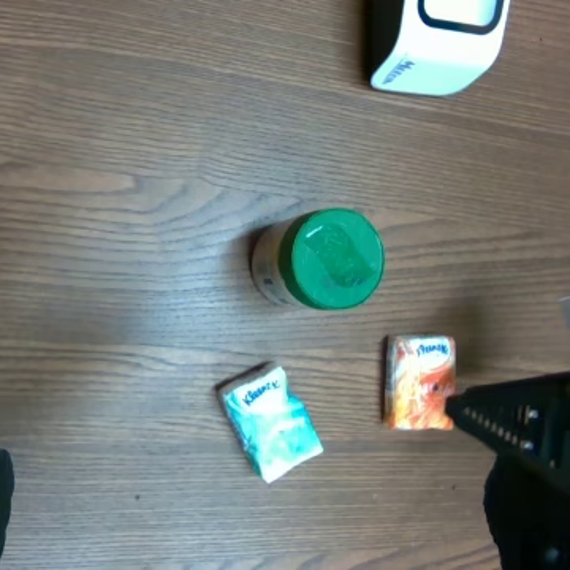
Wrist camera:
Width-wise, the orange packet seen at column 421, row 355 comes in at six centimetres.
Width-wise, the teal pouch seen at column 266, row 412 comes in at five centimetres.
Straight-line distance, the orange packet seen at column 421, row 355 to the teal pouch seen at column 266, row 412: fourteen centimetres.
The camera sees the orange packet seen at column 421, row 355 at a depth of forty-one centimetres.
By my estimate, the teal pouch seen at column 266, row 412 is thirty-seven centimetres from the camera.
